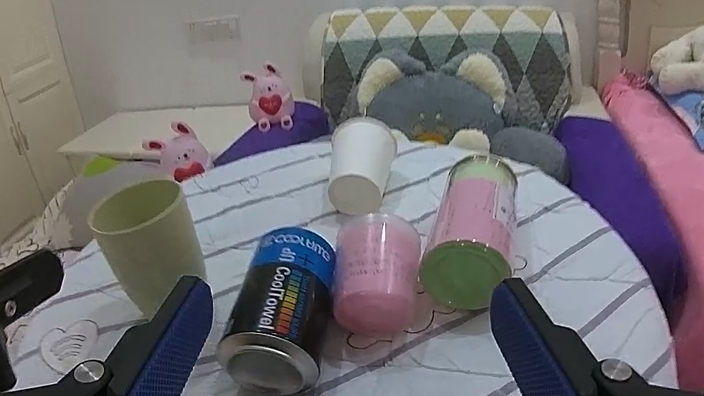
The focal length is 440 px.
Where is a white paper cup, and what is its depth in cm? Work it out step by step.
Location: (362, 143)
Endpoints: (331, 163), (390, 168)
Apparent size = √((390 − 331)² + (168 − 163)²) = 59 px
Actual size ≈ 5.9 cm
Depth = focal length × actual size ÷ apparent size = 440 × 5.9 ÷ 59 = 44.0 cm
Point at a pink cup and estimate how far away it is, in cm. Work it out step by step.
Location: (378, 246)
Endpoints: (372, 336), (380, 214)
Apparent size = √((380 − 372)² + (336 − 214)²) = 122 px
Actual size ≈ 8.7 cm
Depth = focal length × actual size ÷ apparent size = 440 × 8.7 ÷ 122 = 31.4 cm
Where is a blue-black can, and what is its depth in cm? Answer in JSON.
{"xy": [272, 341], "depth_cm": 23.3}
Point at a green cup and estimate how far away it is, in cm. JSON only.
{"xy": [143, 227], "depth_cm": 26.9}
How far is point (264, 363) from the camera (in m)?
0.24
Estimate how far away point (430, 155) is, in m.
0.53
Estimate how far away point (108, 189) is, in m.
1.18
